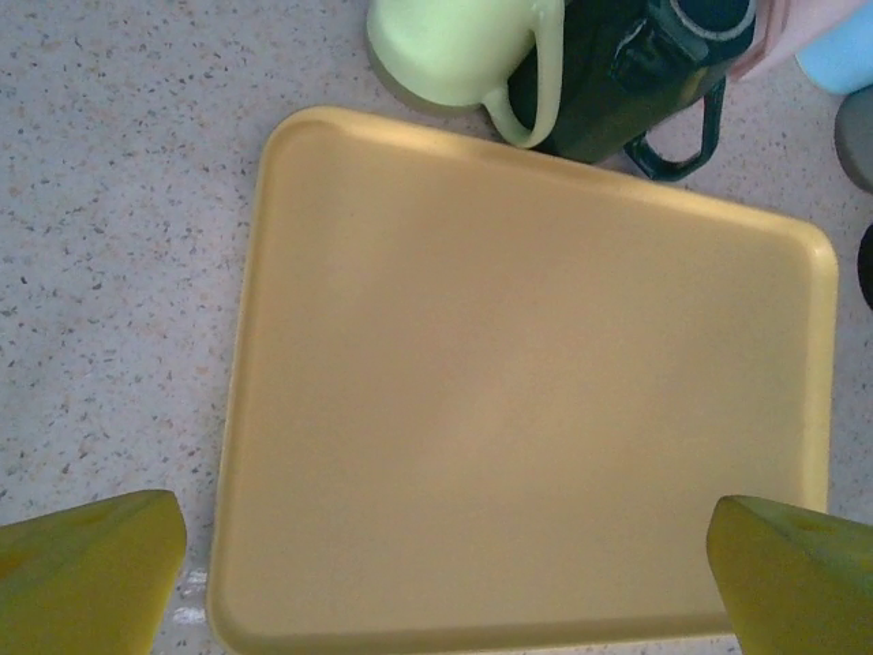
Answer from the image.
Q: A mislabeled point sits on the dark green mug at (x=614, y=96) although it was supposed to mark the pale green mug at (x=457, y=48). Is the mistake an offset to the right or left? Answer in JSON.
A: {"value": "right"}
Q: To keep the pale green mug at (x=457, y=48) from colliding with the dark green mug at (x=614, y=96), which sideways direction in the image should it not be moved, right or left? Answer in JSON.
A: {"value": "right"}
